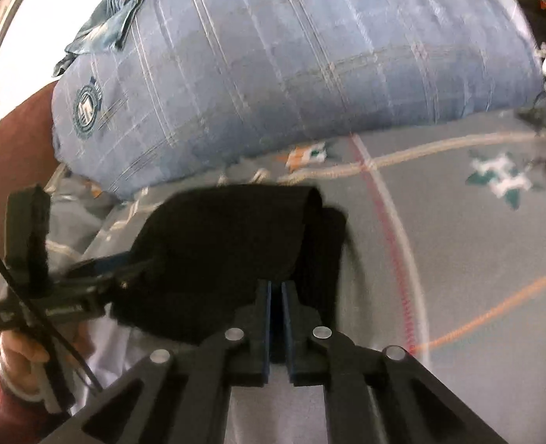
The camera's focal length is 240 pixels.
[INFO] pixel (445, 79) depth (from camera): 26 centimetres
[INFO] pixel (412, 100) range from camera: 30 centimetres
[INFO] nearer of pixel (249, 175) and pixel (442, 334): Pixel (442, 334)
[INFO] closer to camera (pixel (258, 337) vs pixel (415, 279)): Pixel (258, 337)
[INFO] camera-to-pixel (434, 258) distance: 15 centimetres
